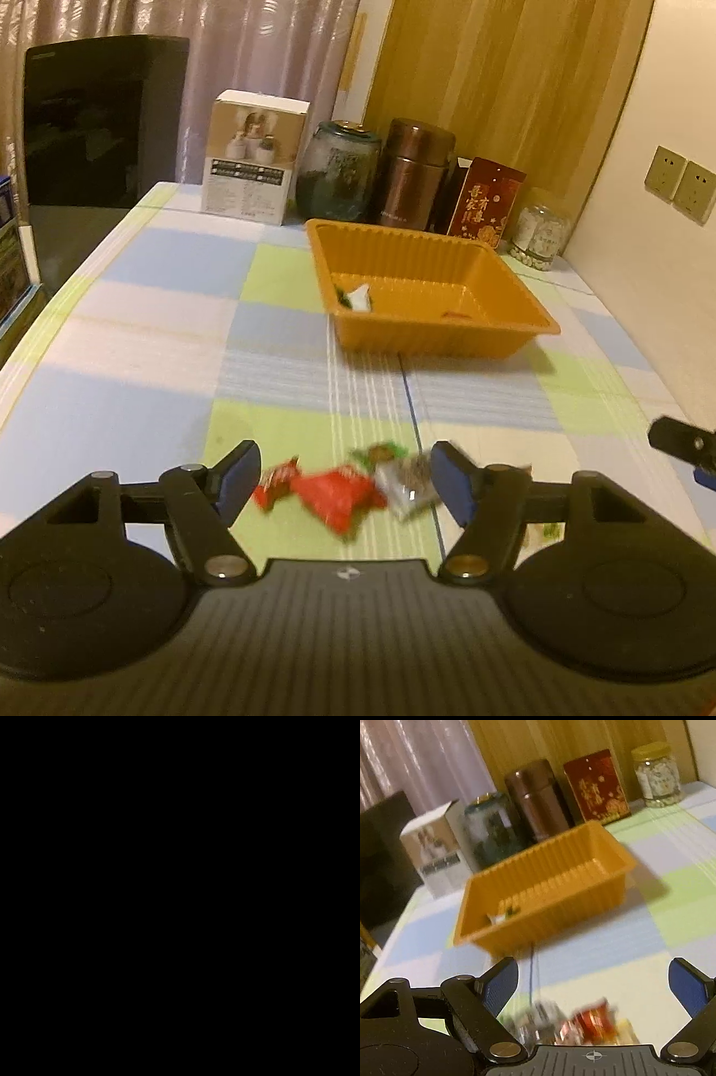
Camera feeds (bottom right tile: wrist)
The camera depth at the orange tray near (481,934) is 40.2 centimetres.
Taking depth into account, pixel (368,794) and the orange tray near (481,934) are 158.0 centimetres apart.
Ranking pixel (567,1041) and pixel (711,917) by depth, the farther comes out as pixel (711,917).
The z-distance from the camera to pixel (691,809) is 57.4 centimetres.
Going straight from pixel (711,917) to pixel (567,1041) covers 22.6 centimetres.
From pixel (691,809) to pixel (706,819) it is 7.0 centimetres.
The distance between the camera and pixel (368,794) comes out to 150.1 centimetres.
